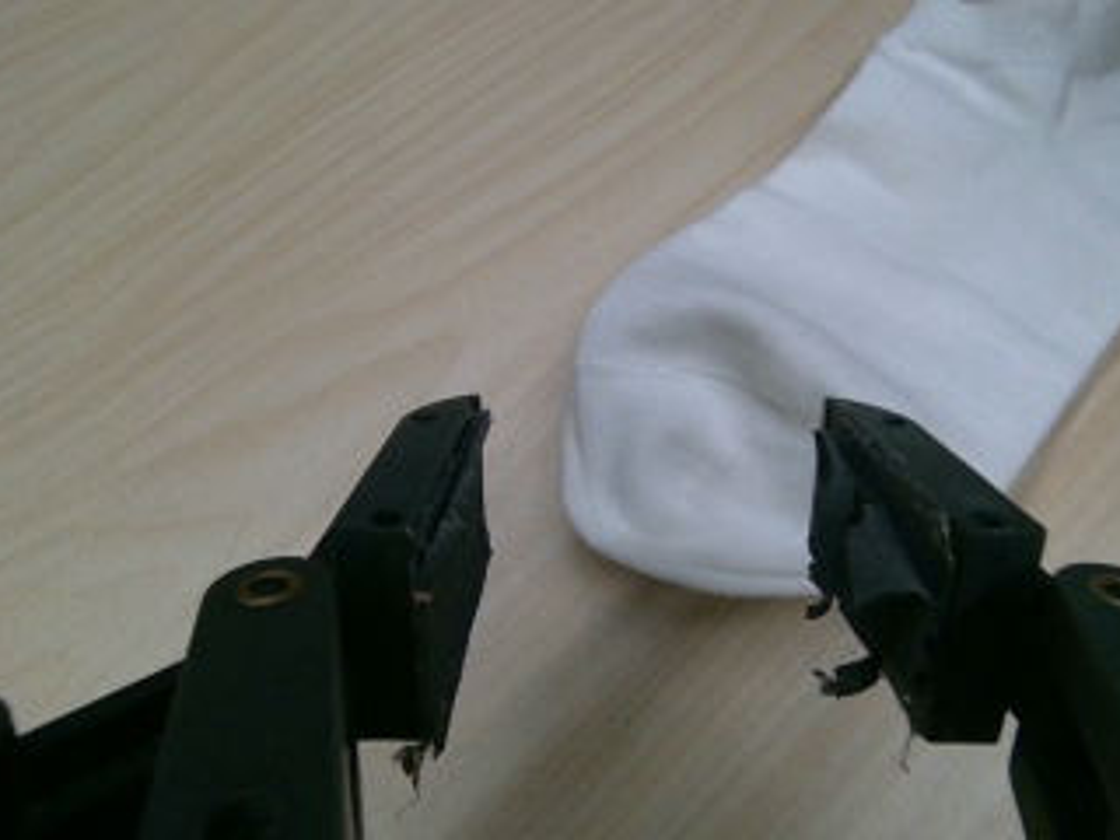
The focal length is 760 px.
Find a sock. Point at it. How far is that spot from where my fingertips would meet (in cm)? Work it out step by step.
Where the fingertips would meet: at (653, 470), depth ≈ 11.4 cm
Sock: at (918, 278), depth ≈ 16.6 cm
Forward = object depth − fingertip depth = 16.6 − 11.4 = 5.2 cm
Right of the fingertips ≈ 6.3 cm
Down from the fingertips ≈ -3.9 cm
Distance = √(forward² + right² + down²) = √(5.2² + 6.3² + (-3.9)²) = 9.1 cm
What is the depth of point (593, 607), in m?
0.14
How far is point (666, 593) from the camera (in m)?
0.14
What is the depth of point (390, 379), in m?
0.17
